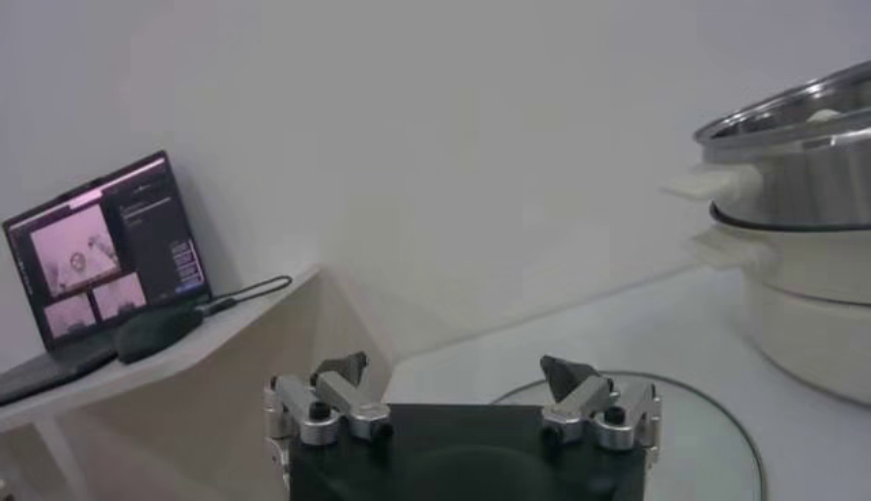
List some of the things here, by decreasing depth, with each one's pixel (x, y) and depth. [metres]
- black laptop: [113, 248]; 0.750 m
- round glass lid: [707, 454]; 0.351 m
- white electric steamer pot: [785, 177]; 0.302 m

